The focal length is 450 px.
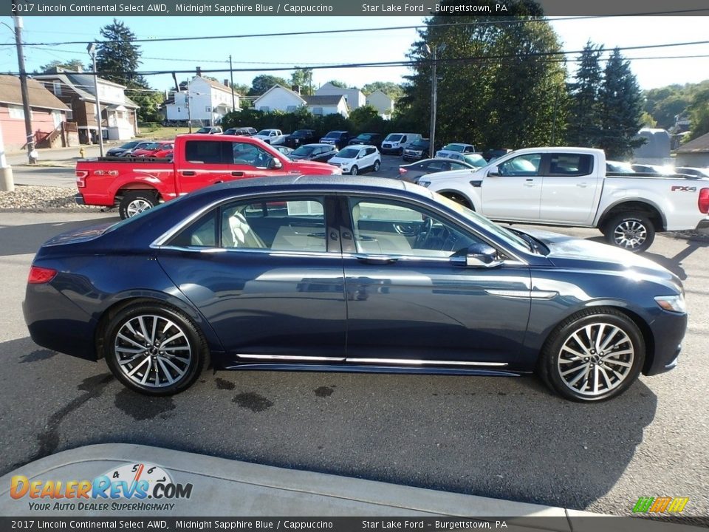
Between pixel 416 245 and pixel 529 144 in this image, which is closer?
pixel 416 245

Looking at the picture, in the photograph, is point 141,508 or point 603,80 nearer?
point 141,508

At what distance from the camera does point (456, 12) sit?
39.2 metres

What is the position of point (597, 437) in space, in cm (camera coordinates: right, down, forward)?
(162, 114, 299)

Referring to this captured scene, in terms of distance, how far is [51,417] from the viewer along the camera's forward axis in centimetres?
316

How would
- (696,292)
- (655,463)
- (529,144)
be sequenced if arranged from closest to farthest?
(655,463) < (696,292) < (529,144)

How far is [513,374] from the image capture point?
3.31m

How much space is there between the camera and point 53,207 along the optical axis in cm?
1226

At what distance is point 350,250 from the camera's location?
128 inches

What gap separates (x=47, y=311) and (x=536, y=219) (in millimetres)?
8055

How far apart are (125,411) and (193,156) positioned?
24.7ft

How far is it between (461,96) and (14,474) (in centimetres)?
4387

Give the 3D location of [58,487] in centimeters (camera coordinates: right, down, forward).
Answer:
(-160, 120, 244)

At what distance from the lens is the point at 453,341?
3.24 metres

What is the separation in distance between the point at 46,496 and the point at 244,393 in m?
1.39

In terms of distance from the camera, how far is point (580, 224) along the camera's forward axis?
28.1 ft

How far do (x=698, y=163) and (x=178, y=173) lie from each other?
1650 inches

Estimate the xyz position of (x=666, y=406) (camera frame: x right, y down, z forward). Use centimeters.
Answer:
(233, 105, 336)

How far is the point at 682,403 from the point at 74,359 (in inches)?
198

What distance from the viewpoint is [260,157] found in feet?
32.0

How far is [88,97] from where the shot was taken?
171ft

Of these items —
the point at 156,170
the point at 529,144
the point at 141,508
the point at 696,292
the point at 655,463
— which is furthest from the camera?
the point at 529,144

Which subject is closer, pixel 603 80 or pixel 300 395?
pixel 300 395
